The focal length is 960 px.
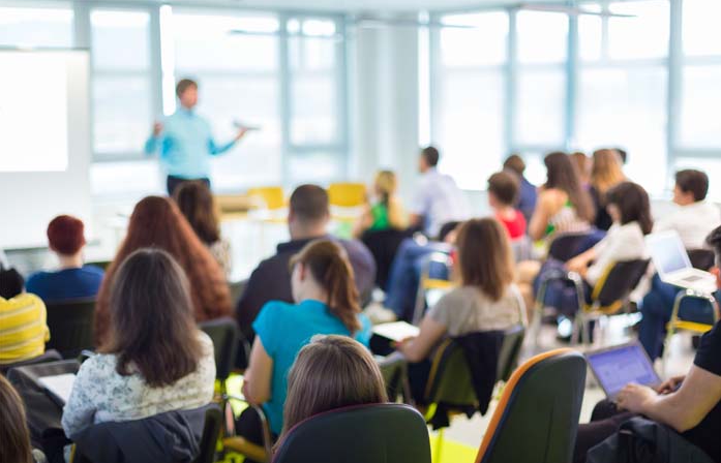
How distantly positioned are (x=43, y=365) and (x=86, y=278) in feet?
3.51

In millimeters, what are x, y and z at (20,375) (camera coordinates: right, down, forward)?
(-1138, 482, 3219)

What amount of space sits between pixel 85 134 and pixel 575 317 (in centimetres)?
449

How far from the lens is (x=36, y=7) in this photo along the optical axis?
30.9 feet

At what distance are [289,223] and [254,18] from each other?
22.5 ft

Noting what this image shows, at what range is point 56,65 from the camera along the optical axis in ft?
26.2

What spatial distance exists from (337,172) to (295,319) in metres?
9.14

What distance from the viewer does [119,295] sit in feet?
9.57

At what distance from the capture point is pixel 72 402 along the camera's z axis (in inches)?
113

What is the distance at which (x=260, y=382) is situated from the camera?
131 inches

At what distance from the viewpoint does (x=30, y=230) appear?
26.0 feet

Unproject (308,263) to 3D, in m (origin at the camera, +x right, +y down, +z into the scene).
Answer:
(-0.18, 0.11, 3.34)

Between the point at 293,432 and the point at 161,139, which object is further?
the point at 161,139

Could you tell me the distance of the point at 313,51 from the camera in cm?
1184

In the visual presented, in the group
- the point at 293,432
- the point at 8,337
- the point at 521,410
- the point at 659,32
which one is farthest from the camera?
the point at 659,32

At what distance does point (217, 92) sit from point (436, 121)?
9.74 ft

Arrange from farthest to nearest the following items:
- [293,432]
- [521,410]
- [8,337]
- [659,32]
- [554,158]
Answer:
[659,32]
[554,158]
[8,337]
[521,410]
[293,432]

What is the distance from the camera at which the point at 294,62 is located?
11.6 meters

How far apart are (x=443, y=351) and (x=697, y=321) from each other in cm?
238

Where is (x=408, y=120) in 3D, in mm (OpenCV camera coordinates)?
(608, -1421, 12304)

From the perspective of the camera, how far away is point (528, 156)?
37.6 feet

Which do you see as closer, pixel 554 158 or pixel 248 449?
pixel 248 449

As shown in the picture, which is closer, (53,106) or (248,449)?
(248,449)
